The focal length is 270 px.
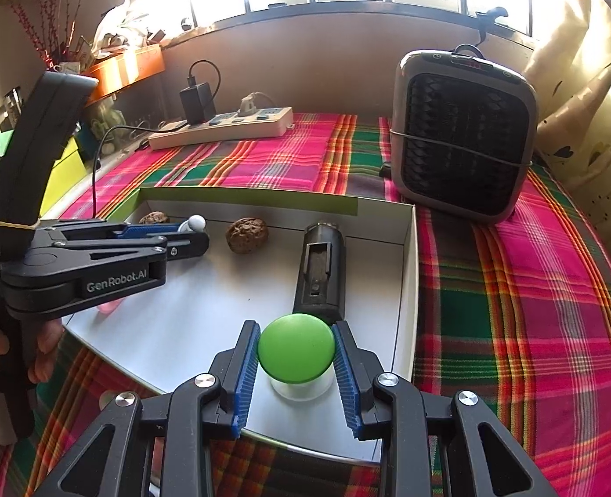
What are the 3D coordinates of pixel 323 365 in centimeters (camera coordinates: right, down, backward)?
(0.8, 4.6, -9.9)

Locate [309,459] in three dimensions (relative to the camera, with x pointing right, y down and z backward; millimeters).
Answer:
(3, 95, -95)

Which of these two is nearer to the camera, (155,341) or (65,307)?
(65,307)

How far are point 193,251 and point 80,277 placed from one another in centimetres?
9.9

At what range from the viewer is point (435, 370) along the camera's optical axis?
0.121 m

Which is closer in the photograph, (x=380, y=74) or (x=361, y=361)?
(x=361, y=361)

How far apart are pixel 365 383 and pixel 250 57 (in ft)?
1.907

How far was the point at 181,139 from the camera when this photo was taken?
0.385 meters

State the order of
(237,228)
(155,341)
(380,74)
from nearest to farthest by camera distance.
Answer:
(155,341) < (237,228) < (380,74)

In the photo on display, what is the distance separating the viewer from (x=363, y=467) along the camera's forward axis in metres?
0.090

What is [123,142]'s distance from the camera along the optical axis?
1.533 ft

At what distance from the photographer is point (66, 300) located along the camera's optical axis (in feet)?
0.237

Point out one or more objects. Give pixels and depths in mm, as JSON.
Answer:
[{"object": "green-lidded jar", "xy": [296, 347], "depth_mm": 105}, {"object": "grey fan heater", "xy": [464, 138], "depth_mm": 158}]

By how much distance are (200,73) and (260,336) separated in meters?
0.610

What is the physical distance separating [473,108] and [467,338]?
0.150m

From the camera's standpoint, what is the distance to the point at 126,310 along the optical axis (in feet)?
0.525

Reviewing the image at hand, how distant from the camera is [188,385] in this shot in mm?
70

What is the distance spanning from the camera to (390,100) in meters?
0.426
